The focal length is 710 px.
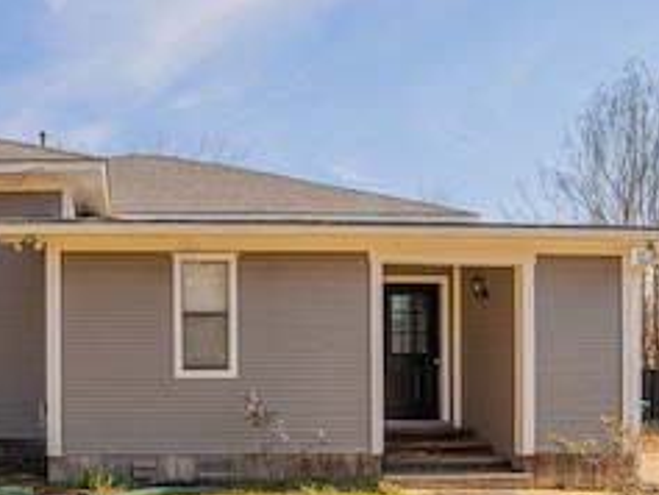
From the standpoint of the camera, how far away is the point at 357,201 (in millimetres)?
13135

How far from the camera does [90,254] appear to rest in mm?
7819

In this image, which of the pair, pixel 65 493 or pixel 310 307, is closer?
pixel 65 493

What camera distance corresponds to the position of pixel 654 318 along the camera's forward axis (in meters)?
20.9

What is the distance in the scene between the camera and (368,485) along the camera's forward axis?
320 inches

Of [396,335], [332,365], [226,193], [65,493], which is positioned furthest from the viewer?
[226,193]

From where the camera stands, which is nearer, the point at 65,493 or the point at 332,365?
the point at 65,493

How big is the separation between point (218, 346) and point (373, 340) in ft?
6.00

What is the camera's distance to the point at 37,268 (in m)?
9.24

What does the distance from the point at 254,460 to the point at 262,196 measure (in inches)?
225

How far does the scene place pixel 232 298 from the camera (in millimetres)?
8199

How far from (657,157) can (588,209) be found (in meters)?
1.95

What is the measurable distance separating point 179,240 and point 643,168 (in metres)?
16.8

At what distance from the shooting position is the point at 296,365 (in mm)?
8307

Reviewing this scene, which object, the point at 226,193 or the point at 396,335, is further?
the point at 226,193

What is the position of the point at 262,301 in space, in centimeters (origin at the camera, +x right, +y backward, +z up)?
(-84, -831, -65)

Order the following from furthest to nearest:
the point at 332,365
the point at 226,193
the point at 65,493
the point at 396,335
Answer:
the point at 226,193 → the point at 396,335 → the point at 332,365 → the point at 65,493

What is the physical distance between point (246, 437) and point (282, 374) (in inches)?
33.9

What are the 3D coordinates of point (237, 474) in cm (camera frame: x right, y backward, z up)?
(-108, -788, -263)

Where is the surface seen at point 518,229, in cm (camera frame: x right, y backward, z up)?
(197, -887, 11)

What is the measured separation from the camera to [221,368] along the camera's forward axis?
809 cm

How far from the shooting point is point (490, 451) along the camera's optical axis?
9.50 metres

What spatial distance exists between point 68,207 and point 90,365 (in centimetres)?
288
